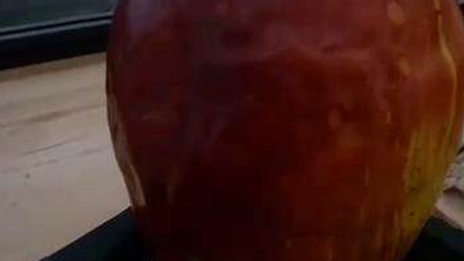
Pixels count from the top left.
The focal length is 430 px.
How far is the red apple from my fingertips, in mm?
about 54 millimetres
